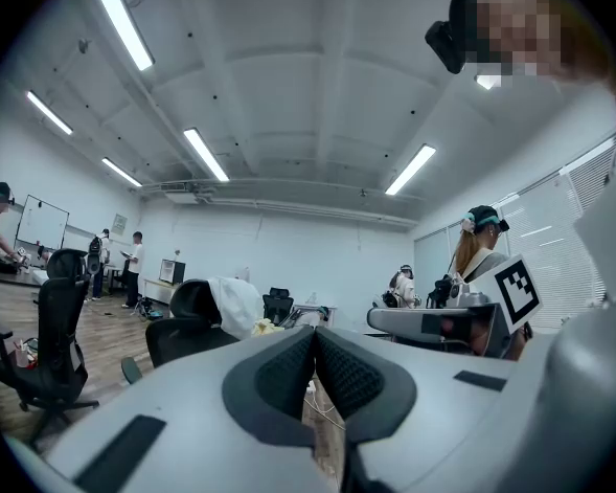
camera depth of the white garment at pixel x=236, y=304 = 1.8 feet
depth to the point at x=350, y=104 = 6.6 feet
nearest to cam (the point at x=200, y=272|the point at x=384, y=319) = The point at x=384, y=319
depth to the point at x=247, y=191 = 13.6 feet
depth offset the point at x=236, y=223 relative to the point at x=283, y=107 = 6.1 feet
